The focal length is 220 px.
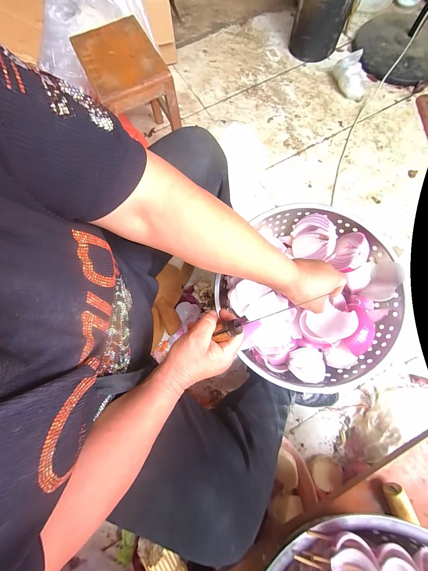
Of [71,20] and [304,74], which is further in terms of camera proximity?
[304,74]

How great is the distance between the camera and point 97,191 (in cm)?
17.1

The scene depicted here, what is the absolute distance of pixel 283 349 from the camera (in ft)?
1.22

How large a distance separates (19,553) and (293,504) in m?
0.49

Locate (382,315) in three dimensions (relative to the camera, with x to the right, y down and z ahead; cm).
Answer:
(31.3, 5.7, 41.5)

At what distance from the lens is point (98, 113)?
0.18 metres

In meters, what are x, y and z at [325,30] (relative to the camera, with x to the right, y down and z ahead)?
(0.469, -1.070, 0.938)

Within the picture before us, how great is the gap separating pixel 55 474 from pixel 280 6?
1.90m

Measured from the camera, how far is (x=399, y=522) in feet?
0.92

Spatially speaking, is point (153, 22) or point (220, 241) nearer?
point (220, 241)

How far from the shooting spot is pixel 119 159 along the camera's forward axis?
0.17m

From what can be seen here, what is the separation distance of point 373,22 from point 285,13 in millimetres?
418

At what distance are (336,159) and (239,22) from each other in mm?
899

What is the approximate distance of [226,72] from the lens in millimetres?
1042

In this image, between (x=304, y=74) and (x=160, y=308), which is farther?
(x=304, y=74)

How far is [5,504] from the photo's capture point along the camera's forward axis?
14.1 centimetres

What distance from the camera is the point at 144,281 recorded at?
400 mm

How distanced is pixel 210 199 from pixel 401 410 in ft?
2.74

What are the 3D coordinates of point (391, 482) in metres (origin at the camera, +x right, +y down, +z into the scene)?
(0.297, 0.330, 0.373)

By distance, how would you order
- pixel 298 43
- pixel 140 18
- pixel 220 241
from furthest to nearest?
pixel 298 43 → pixel 140 18 → pixel 220 241

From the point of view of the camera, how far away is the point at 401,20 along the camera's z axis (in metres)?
1.01

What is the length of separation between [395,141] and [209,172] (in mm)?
1029

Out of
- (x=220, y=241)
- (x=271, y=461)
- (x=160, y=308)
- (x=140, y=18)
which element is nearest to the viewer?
(x=220, y=241)
